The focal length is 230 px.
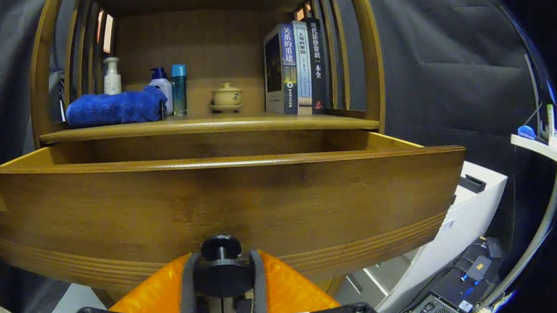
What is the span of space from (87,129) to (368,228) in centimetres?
40.0

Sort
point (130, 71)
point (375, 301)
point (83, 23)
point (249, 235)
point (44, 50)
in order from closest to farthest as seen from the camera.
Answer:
1. point (249, 235)
2. point (44, 50)
3. point (83, 23)
4. point (375, 301)
5. point (130, 71)

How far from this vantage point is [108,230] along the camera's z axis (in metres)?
0.13

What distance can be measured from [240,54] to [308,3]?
0.27 m

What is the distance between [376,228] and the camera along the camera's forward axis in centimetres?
19.7

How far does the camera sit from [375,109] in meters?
0.38

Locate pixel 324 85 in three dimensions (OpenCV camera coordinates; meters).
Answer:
(0.114, -0.188, 0.523)

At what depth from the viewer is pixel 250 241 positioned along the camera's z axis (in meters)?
0.16

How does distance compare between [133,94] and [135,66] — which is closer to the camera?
[133,94]

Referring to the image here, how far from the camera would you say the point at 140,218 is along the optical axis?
0.13 metres

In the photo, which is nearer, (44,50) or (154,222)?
(154,222)

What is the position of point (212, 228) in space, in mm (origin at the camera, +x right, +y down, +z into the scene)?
(-43, 57, 149)

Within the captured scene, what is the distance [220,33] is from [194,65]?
141mm

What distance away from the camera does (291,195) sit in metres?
0.16

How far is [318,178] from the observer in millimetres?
162

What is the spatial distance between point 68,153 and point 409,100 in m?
1.42

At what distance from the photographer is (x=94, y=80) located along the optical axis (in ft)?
1.31

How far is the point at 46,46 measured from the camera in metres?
0.19

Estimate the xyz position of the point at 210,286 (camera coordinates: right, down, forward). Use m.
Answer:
(-0.033, 0.082, 0.106)

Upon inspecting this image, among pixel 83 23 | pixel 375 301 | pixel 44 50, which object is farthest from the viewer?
pixel 375 301

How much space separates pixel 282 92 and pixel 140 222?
45.5 cm

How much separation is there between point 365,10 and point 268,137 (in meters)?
0.35

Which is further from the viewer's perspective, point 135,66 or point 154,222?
point 135,66
